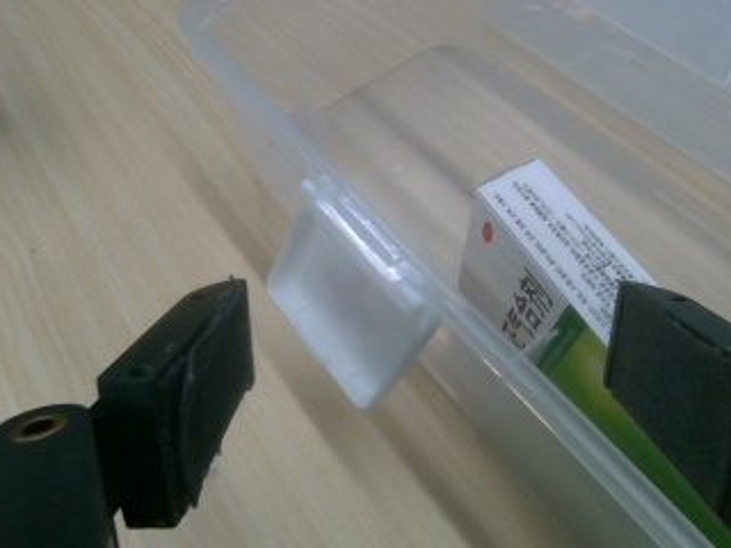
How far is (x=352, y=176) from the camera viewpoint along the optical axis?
0.969ft

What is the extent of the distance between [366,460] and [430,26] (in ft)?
0.99

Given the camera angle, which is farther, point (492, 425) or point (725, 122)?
point (725, 122)

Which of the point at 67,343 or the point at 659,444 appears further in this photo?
the point at 67,343

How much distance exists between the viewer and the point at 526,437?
0.21m

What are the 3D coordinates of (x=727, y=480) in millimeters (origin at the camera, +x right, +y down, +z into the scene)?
(51, 29, 67)

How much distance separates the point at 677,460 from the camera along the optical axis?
77 mm

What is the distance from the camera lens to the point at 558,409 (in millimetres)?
125

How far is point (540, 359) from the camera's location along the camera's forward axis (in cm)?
16.8

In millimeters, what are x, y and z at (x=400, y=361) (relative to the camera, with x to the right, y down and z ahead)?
(12, 29, 162)

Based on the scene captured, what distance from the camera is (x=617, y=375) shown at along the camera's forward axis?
0.09 m

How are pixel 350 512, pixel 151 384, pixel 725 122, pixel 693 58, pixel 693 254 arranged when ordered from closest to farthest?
pixel 151 384, pixel 350 512, pixel 693 254, pixel 725 122, pixel 693 58

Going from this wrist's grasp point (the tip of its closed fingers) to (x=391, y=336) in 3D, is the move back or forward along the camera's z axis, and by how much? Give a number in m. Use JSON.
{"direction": "forward", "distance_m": 0.051}

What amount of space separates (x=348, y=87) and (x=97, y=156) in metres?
0.17

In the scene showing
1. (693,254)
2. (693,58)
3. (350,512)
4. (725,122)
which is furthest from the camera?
(693,58)

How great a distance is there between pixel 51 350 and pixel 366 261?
195 millimetres

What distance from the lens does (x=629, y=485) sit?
115 millimetres

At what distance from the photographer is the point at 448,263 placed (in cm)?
26.1

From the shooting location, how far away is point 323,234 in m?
0.18

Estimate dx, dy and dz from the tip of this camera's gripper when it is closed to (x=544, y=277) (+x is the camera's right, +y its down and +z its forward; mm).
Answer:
(42, -5, 38)

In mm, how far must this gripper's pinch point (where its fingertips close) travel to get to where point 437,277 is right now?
38

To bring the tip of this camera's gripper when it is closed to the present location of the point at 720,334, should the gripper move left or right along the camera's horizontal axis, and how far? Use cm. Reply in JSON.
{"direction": "right", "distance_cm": 4.1}

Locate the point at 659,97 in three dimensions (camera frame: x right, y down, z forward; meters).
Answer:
(0.186, -0.112, 0.307)

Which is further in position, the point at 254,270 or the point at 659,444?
the point at 254,270

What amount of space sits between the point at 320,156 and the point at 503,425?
0.14 m

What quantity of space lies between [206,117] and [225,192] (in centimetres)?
6.8

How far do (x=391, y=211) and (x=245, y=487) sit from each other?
15.8 cm
